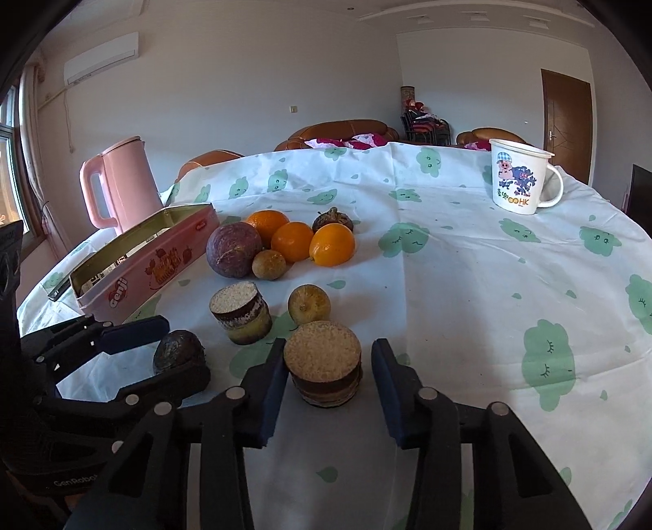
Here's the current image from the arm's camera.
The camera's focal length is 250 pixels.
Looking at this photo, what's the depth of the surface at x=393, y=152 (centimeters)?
39.8

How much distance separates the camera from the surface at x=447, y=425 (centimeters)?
5.8

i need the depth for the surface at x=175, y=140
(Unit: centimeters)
181.3

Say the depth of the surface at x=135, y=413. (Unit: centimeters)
7.1

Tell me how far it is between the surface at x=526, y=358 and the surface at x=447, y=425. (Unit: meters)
0.095

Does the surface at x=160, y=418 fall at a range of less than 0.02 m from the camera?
no

